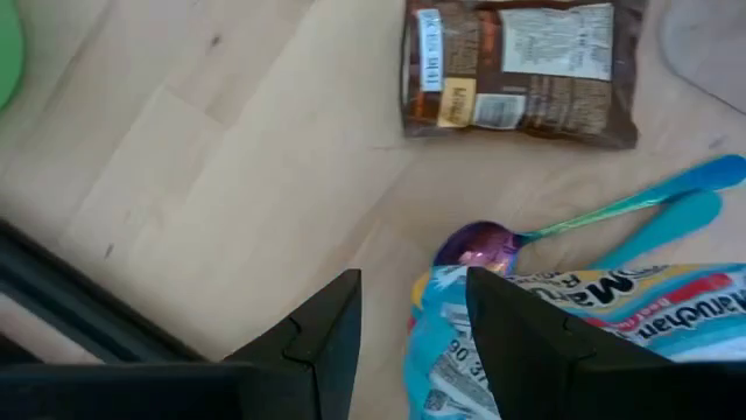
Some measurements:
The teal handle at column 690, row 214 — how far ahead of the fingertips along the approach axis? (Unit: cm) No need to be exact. roughly 7 centimeters
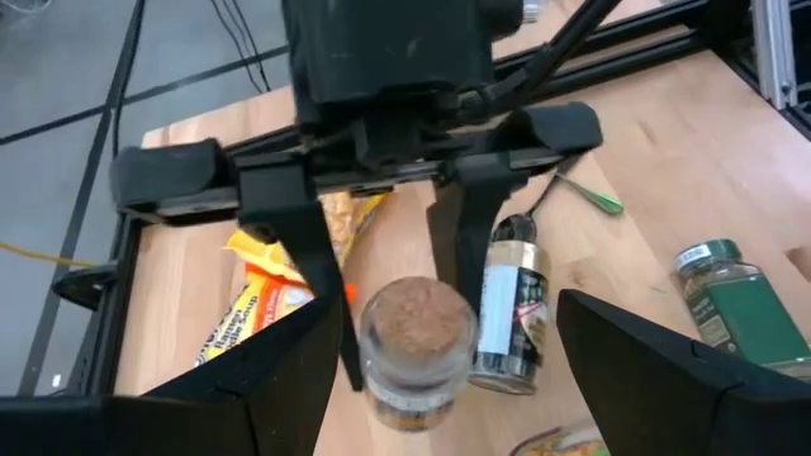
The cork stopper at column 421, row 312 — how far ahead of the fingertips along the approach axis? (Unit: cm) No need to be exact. roughly 2 centimeters
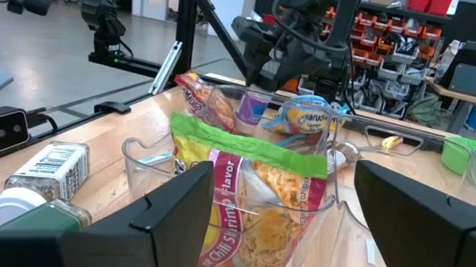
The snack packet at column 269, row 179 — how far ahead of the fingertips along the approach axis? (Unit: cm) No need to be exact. roughly 7 centimeters
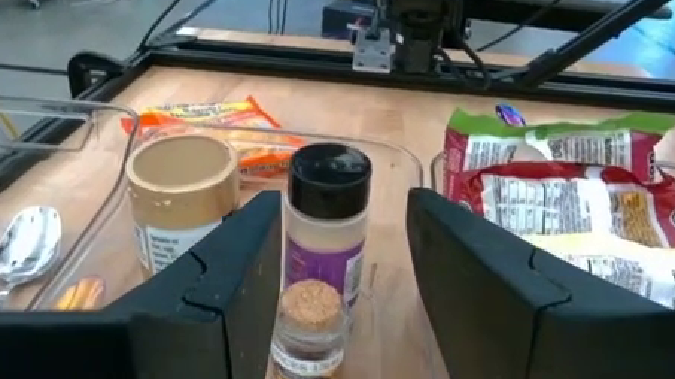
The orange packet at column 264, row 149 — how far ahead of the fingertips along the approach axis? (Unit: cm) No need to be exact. roughly 30 centimeters
